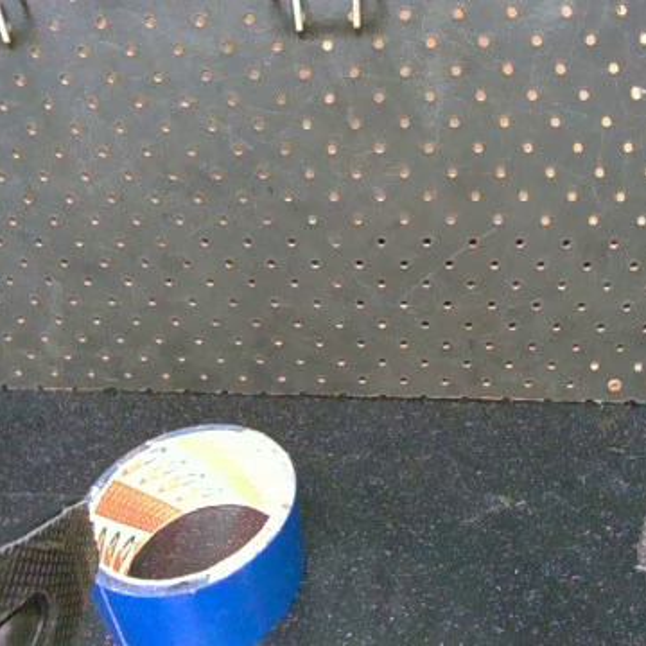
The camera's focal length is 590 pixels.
How long is a straight line from the fingertips to the tape roll near 230,593?
148 mm.
